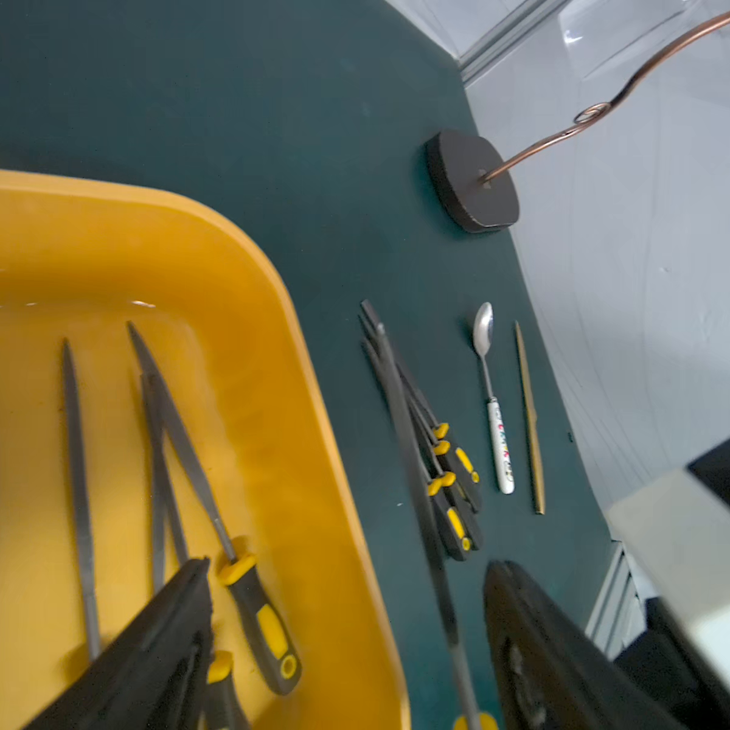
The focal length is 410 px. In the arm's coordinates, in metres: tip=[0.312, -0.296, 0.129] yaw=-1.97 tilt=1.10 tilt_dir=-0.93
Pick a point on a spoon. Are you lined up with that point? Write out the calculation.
Spoon: at (483, 320)
Where the gripper would land if lowered straight down: (161, 568)
Gap right in the picture: about 0.282 m
Gap up in the picture: about 0.206 m
Picture right, in the arm's axes = (cos(yaw), sin(yaw)) = (cos(-1.97), sin(-1.97)) = (-0.389, -0.921)
Picture up, in the arm's axes = (-sin(yaw), cos(yaw)) = (0.921, -0.389)
Move = gap right * picture right + gap up * picture up = 0.282 * (-0.389, -0.921) + 0.206 * (0.921, -0.389) = (0.080, -0.340) m
Goal = tip + move = (0.312, -0.296) + (0.080, -0.340) = (0.392, -0.636) m
Distance to move = sqrt(0.080^2 + (-0.340)^2) = 0.349 m
Lined up (within 0.02 m)? 0.349 >= 0.02, so no
